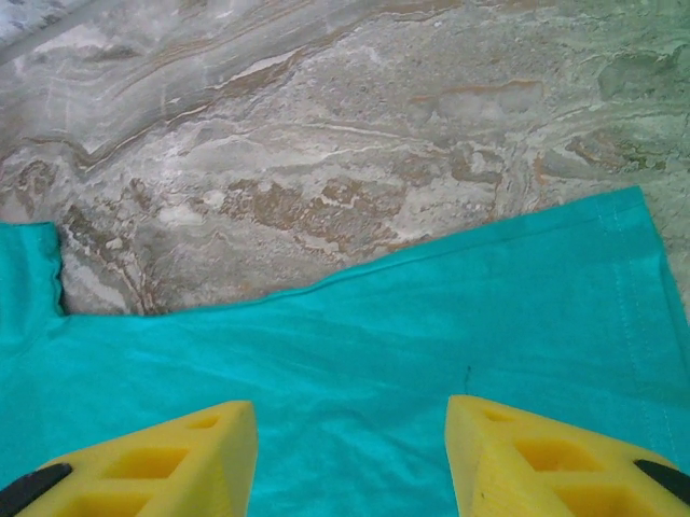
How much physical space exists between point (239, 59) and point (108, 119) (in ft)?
0.41

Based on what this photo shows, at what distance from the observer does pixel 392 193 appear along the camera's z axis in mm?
231

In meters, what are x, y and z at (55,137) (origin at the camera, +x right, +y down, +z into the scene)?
(-0.246, -0.103, 0.352)

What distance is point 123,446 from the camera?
71 mm

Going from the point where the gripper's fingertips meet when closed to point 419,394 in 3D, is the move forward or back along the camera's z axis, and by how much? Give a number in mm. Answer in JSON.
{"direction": "forward", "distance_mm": 116}

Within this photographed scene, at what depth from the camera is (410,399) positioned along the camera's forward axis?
0.21 m

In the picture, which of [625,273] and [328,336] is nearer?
[625,273]

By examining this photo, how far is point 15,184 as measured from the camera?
364 millimetres

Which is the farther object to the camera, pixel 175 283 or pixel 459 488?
pixel 175 283

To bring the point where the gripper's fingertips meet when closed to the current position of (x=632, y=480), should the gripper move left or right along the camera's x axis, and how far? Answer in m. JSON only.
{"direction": "right", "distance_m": 0.039}

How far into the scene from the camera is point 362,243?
234 mm

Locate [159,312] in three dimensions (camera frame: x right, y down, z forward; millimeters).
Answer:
(-126, 36, 283)

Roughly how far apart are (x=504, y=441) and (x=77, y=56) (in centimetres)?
43.6

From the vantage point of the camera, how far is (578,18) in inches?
8.14

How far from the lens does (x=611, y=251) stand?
0.19 meters

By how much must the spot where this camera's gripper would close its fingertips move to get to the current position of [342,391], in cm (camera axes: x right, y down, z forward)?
(-0.3, 3.5, 13.2)

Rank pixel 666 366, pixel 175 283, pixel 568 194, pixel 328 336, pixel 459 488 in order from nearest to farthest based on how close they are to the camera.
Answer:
pixel 459 488, pixel 666 366, pixel 568 194, pixel 328 336, pixel 175 283

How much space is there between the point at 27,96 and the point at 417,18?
13.99 inches

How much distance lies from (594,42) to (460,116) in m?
0.07

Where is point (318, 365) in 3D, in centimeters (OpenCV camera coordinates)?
(-1.5, 5.9, 23.2)

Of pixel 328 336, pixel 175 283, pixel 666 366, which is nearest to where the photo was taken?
pixel 666 366

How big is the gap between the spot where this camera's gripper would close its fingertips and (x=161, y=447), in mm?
40

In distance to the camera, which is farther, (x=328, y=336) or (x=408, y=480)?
(x=328, y=336)

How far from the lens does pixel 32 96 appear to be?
37.2 centimetres

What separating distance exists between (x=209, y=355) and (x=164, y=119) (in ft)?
0.58

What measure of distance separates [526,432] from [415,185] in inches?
6.68

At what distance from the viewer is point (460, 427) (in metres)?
0.08
